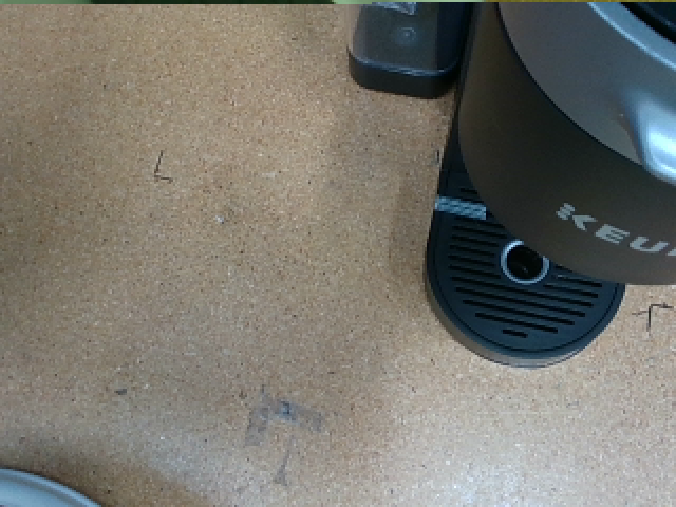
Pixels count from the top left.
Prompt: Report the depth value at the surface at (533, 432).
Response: 39.4 cm

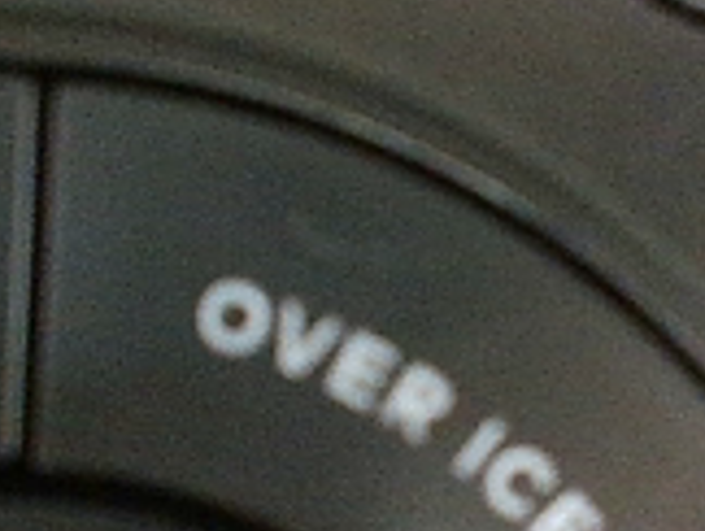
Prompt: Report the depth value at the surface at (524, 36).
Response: 4.6 cm

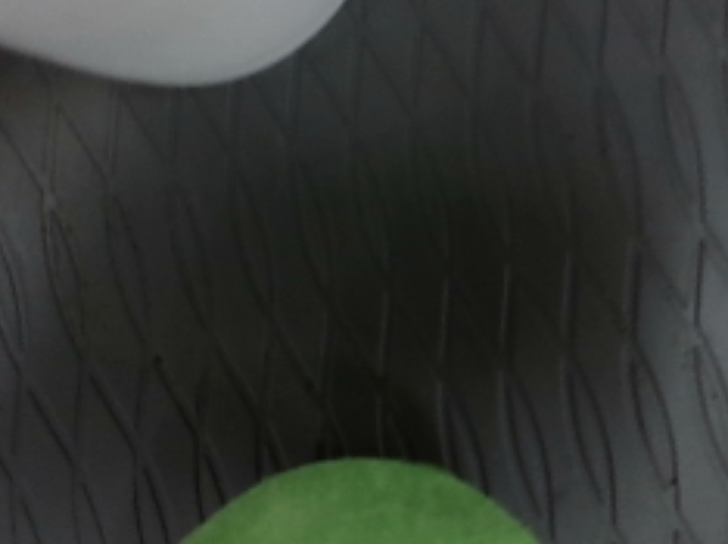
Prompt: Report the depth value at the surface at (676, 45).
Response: 14.8 cm

